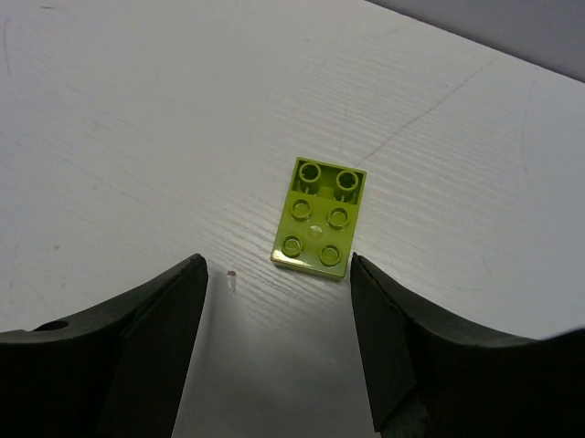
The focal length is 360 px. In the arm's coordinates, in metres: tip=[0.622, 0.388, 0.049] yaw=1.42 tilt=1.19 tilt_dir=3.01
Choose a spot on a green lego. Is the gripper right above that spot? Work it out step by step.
Green lego: at (313, 239)
Spot straight below the gripper: (277, 264)
Error right in the image ≈ 0.015 m
Error up in the image ≈ 0.010 m
Image right, in the arm's axes = (cos(yaw), sin(yaw)) = (cos(1.42), sin(1.42)) = (0.150, 0.989)
Image up, in the arm's axes = (-sin(yaw), cos(yaw)) = (-0.989, 0.150)
Move = error right × image right + error up × image up = 0.015 × (0.150, 0.989) + 0.010 × (-0.989, 0.150) = (-0.008, 0.016) m
New position = tip + move = (0.622, 0.388) + (-0.008, 0.016) = (0.614, 0.404) m
Distance to move = √((-0.008)² + 0.016²) = 0.018 m
Lined up (within 0.02 m)? 0.018 < 0.02, so yes
